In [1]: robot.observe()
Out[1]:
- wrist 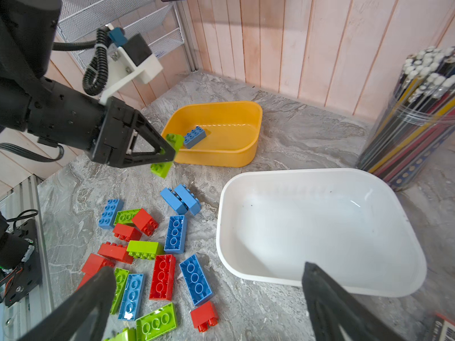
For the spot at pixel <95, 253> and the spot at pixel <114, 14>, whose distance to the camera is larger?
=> the spot at pixel <114, 14>
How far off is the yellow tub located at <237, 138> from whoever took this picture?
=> about 49.7 centimetres
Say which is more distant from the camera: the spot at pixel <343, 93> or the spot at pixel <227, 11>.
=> the spot at pixel <227, 11>
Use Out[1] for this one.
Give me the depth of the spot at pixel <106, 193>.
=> about 47.6 centimetres
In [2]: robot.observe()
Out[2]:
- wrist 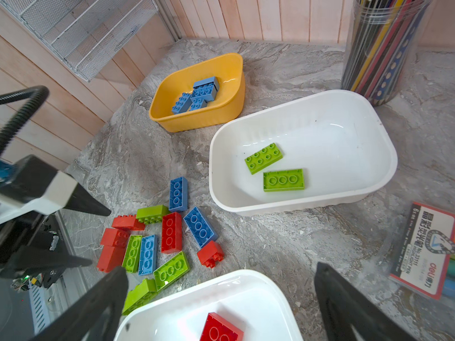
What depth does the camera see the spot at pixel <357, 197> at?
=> about 25.0 centimetres
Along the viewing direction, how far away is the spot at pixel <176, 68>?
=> about 65.8 centimetres
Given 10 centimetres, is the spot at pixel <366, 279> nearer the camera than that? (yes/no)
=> no
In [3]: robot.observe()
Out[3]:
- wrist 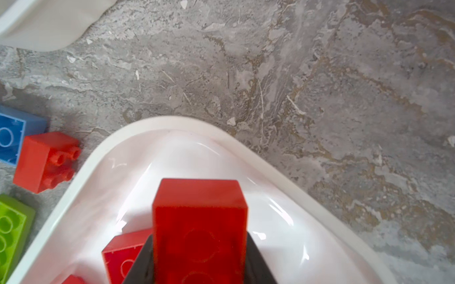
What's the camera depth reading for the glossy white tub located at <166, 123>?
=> about 9.5 centimetres
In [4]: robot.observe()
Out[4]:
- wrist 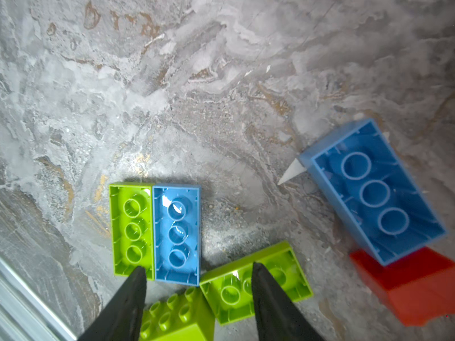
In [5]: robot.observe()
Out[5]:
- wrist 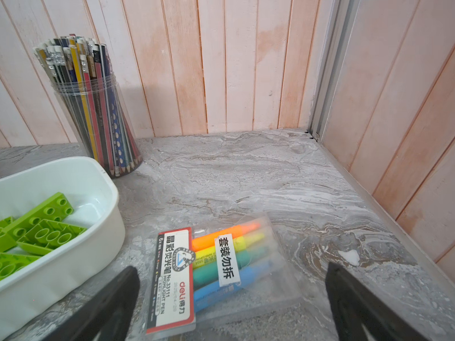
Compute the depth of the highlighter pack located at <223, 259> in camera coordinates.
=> about 20.0 centimetres
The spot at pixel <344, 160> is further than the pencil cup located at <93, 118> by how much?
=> about 13.4 centimetres
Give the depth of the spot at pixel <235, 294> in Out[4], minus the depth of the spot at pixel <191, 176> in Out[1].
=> -32.4 centimetres
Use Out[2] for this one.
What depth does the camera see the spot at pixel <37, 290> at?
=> about 42.5 centimetres
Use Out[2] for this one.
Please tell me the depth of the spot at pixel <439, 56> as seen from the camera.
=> about 33.6 centimetres
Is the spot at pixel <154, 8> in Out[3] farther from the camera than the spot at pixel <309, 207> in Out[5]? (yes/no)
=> no
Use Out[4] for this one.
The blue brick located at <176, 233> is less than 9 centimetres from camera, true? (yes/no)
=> no
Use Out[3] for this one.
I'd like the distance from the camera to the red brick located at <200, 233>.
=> about 7.7 centimetres
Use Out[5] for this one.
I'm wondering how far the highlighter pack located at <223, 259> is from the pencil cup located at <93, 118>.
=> about 26.2 centimetres
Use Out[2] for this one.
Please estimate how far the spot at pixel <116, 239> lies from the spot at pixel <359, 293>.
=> about 41.9 centimetres
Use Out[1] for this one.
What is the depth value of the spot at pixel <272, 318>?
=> about 28.1 centimetres
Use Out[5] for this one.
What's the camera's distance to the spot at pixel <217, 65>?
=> about 41.8 centimetres
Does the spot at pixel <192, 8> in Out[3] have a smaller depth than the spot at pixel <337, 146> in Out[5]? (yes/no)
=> yes
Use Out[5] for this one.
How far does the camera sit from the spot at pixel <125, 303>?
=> about 8.3 centimetres
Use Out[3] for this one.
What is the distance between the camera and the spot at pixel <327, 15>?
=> about 15.5 centimetres
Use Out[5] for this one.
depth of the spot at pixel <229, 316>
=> about 17.6 centimetres
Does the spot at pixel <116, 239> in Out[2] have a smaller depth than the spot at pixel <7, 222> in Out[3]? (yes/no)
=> no
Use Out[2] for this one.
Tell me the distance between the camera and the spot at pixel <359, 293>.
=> about 7.3 centimetres
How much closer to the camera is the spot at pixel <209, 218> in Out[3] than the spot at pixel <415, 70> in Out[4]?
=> 4.5 centimetres
